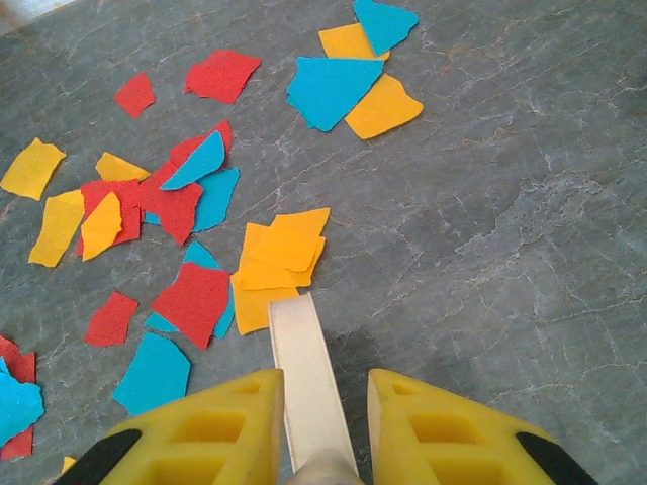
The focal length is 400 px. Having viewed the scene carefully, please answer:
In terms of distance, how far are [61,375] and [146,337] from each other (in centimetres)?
8.1

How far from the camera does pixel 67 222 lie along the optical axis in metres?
0.36

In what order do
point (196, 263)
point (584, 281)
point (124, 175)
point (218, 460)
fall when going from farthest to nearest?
point (124, 175) → point (196, 263) → point (584, 281) → point (218, 460)

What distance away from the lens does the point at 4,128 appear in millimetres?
437

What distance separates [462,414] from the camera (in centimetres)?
7.1

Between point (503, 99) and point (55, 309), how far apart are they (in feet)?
1.29

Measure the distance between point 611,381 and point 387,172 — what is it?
7.19 inches

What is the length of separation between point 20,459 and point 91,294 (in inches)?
5.00

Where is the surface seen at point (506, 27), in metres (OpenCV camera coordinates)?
(0.138, -0.162, 0.300)

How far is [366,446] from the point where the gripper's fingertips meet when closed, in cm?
16.5

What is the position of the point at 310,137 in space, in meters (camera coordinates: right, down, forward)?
(-0.013, -0.081, 0.316)

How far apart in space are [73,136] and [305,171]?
26.4 centimetres

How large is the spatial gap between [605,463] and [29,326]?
41.8 cm

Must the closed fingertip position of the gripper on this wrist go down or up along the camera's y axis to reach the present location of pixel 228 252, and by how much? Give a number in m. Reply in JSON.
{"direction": "up", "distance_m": 0.025}

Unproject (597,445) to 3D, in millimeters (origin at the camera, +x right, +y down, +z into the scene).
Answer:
(140, 106, 202)

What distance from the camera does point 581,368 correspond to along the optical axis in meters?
0.21

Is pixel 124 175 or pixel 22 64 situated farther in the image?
pixel 22 64

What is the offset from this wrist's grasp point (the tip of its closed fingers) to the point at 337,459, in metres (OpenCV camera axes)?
(0.003, 0.043, 0.046)

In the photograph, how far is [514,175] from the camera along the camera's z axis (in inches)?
10.28

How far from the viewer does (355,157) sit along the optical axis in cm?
29.9

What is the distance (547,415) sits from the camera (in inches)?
8.35

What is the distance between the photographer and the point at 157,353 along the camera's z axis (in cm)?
29.0

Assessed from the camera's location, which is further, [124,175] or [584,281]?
[124,175]

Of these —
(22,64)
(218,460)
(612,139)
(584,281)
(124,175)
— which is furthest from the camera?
(22,64)

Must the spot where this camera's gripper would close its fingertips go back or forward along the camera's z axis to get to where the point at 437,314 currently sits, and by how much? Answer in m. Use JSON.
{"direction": "forward", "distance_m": 0.152}

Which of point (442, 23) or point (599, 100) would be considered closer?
point (599, 100)

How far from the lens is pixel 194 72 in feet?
1.25
